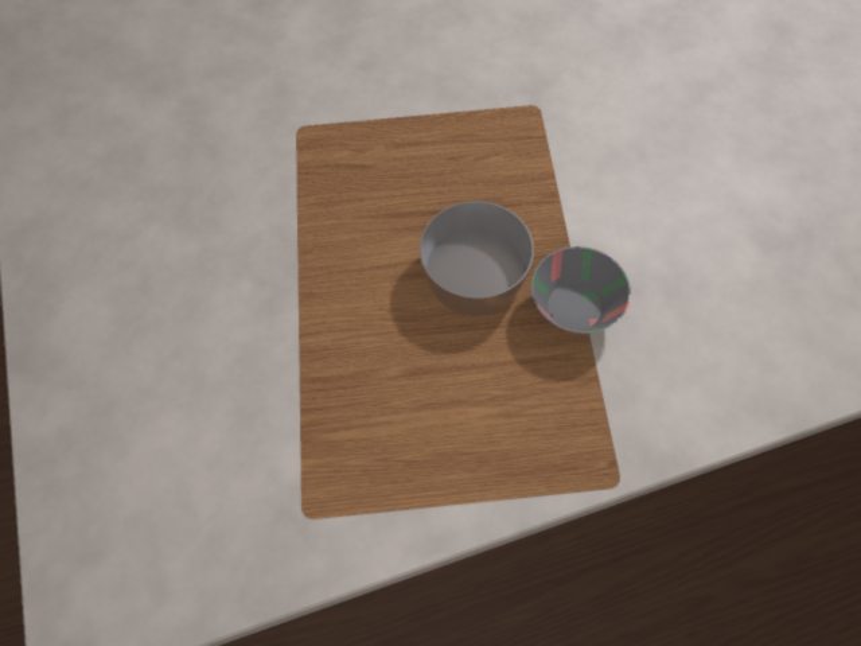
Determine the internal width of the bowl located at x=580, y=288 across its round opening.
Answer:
About 8.2 cm
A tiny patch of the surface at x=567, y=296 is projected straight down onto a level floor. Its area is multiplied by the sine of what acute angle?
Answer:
About 90 deg
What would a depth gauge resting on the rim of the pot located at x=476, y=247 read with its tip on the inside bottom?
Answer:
About 3.5 cm
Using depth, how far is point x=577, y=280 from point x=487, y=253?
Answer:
About 8.7 cm
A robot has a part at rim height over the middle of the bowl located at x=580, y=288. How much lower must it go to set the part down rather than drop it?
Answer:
About 3.3 cm
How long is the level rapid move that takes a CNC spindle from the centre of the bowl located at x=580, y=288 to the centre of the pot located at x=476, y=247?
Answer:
About 9.7 cm
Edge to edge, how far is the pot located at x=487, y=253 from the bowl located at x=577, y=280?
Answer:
About 0.5 cm
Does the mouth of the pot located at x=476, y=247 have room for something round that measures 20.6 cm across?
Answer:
No
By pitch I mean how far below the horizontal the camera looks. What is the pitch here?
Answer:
About 64 deg
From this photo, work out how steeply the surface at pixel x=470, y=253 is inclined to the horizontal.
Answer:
About 0 deg
